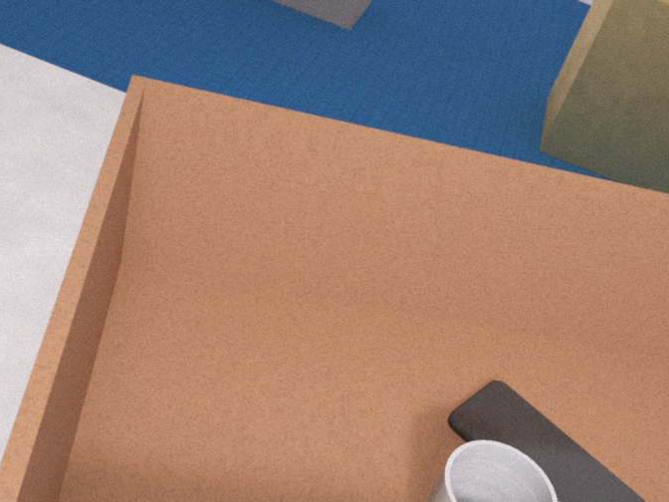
From the camera, how far is pixel <446, 161>? Round it. Tell me briefly.
25 in from the camera.
How far away does pixel <363, 234> sit from the point where this was shot? Round it. Tell me briefly.
Estimated at 26 in.
Given pixel <81, 249> and pixel <95, 104>, return the one closer to the camera. Tell me briefly.
Pixel <81, 249> is closer to the camera.
For this image, determine the depth of pixel <425, 228>. Round it. Tell me briefly.
Looks like 26 in.
I want to know how far pixel <113, 410> is from the camera. Round it. Tell me briefly.
Depth: 22 in.
Under 10 in from the camera, pixel <165, 184>? (Y/N)
N
